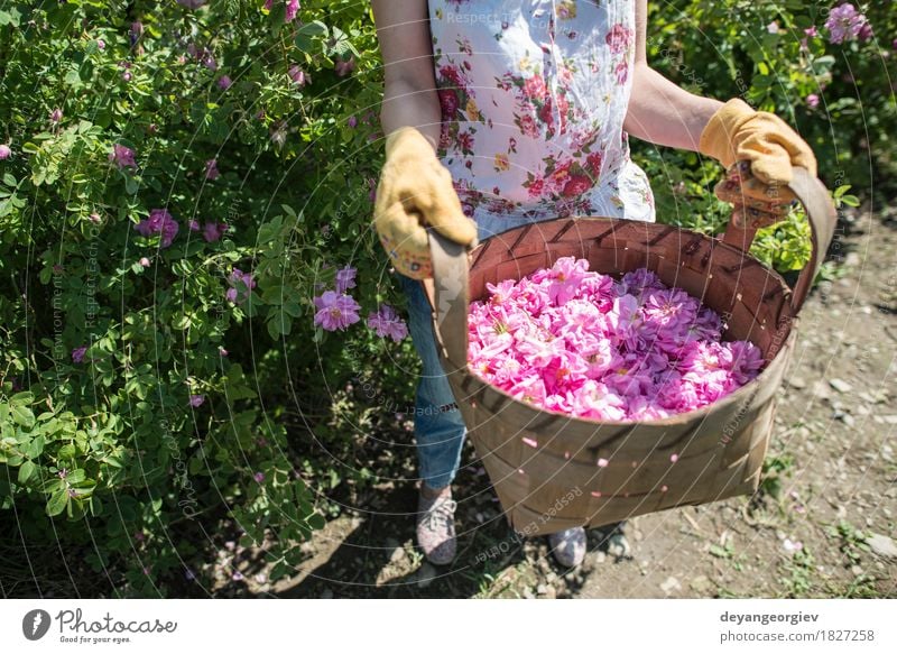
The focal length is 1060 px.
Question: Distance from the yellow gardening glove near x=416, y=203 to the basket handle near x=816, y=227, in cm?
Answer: 44.8 cm

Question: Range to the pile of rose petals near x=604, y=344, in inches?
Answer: 52.3 in

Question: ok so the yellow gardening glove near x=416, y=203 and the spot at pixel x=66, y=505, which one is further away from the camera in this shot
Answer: the spot at pixel x=66, y=505

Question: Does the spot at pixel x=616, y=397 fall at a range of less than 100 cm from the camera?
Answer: no

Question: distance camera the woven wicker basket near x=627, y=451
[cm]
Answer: 114.6 cm

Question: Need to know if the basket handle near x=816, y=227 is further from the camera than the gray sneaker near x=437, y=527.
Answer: no

